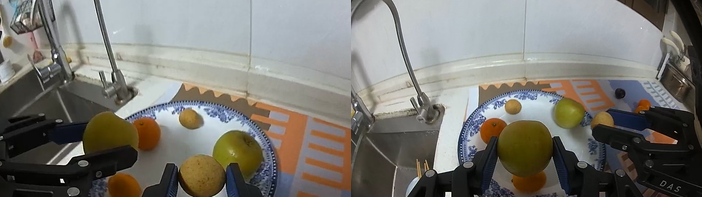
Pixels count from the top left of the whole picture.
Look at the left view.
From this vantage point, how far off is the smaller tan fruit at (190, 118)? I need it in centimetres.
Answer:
Estimated at 26.3 centimetres.
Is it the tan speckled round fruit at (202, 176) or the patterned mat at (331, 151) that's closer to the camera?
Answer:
The tan speckled round fruit is nearer the lens.
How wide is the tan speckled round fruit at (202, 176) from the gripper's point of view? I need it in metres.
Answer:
Something like 0.026 metres.
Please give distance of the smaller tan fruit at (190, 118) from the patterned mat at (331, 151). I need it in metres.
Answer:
That's roughly 0.188 metres.
